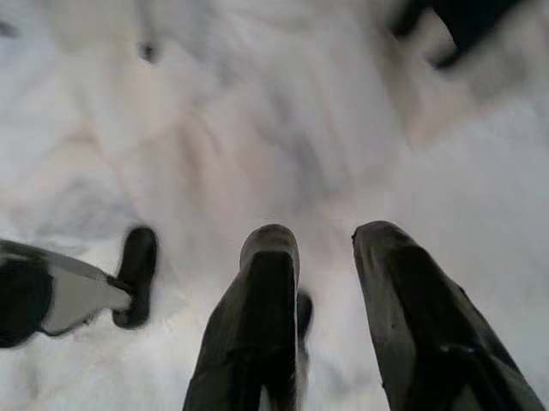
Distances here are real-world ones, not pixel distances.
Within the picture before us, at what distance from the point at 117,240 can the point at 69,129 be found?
291 millimetres

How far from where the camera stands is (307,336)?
63.2cm

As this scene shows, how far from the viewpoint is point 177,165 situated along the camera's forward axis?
0.699 meters

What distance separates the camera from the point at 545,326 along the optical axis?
588 millimetres

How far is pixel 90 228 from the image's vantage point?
71.5 centimetres

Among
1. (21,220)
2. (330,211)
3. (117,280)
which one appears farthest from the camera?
(21,220)

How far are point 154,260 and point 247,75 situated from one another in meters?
0.413

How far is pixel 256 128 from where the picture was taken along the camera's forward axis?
0.682 m

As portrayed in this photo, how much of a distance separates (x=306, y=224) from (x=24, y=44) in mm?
822

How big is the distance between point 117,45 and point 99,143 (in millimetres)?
241

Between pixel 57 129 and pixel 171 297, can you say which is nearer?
pixel 171 297

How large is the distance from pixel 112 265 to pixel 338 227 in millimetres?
455

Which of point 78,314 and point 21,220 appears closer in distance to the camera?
point 78,314

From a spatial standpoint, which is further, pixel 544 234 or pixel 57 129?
pixel 57 129

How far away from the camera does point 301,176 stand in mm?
660

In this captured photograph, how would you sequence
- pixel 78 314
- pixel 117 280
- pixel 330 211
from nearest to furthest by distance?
pixel 78 314 → pixel 117 280 → pixel 330 211

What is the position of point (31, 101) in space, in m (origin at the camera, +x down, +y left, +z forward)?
(-0.235, 0.579, 0.827)

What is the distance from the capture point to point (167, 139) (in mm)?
711

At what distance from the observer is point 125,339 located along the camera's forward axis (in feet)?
2.220

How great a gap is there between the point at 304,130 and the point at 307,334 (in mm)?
382

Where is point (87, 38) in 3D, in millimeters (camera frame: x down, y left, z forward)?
(-384, 442, 824)

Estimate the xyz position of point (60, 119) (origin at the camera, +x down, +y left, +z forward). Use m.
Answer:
(-0.185, 0.492, 0.798)

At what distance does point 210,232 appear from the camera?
67.5cm
